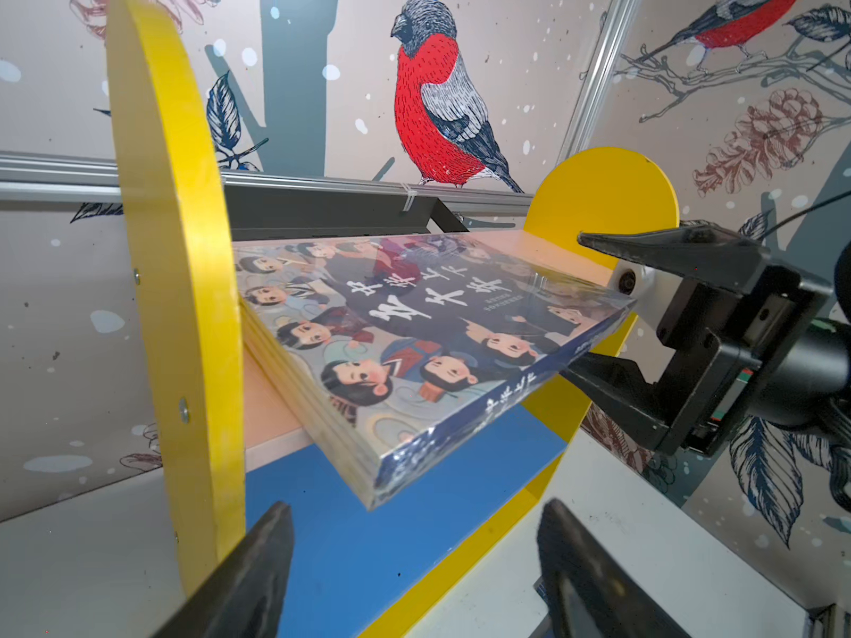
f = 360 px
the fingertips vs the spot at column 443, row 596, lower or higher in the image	higher
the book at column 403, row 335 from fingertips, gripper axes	left 0 in; up 0 in; forward 3 in
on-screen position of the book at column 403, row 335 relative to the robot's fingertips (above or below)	above
